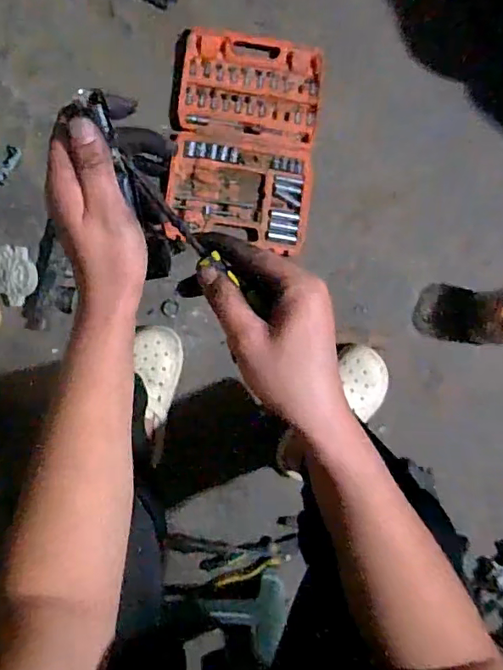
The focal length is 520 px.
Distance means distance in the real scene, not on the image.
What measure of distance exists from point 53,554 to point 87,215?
0.680 feet

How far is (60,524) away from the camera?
1.057 feet

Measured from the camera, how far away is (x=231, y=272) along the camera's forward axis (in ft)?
1.12

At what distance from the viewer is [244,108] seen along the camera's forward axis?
93.8 cm

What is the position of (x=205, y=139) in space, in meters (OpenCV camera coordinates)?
(-0.083, -0.352, 0.924)

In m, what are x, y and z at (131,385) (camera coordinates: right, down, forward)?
(-0.085, 0.036, 0.363)

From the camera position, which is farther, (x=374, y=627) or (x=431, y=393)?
(x=431, y=393)

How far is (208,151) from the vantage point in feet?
3.03

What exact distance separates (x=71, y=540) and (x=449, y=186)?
0.94 m

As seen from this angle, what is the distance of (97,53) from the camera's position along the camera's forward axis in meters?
0.93

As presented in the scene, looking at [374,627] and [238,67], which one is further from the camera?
[238,67]

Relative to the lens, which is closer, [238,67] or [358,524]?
[358,524]

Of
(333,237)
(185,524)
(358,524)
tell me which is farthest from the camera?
(333,237)

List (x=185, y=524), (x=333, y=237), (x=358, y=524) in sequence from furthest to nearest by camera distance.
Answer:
(x=333, y=237), (x=185, y=524), (x=358, y=524)

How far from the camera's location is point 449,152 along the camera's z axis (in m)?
0.99

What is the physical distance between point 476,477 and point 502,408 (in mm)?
145

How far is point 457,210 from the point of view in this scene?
1012 millimetres

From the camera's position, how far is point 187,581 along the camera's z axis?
2.828 feet

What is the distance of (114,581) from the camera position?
0.36 meters

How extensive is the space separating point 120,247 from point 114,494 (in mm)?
170

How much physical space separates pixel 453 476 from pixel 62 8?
1.12m

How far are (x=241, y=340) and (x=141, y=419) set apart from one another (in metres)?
0.52

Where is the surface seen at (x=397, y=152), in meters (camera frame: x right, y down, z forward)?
(0.273, -0.342, 0.962)
